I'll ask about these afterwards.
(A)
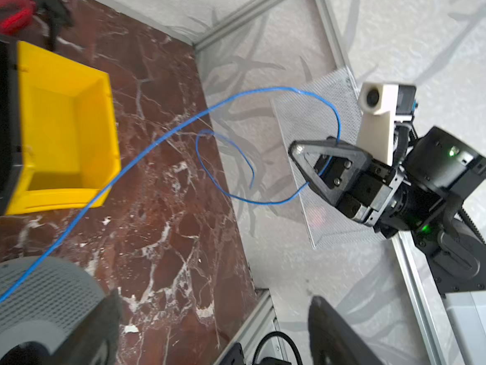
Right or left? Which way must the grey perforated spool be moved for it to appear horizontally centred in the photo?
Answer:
right
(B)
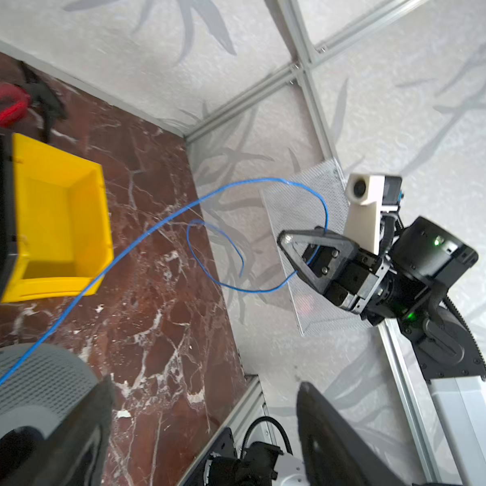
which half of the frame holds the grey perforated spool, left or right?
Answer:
left
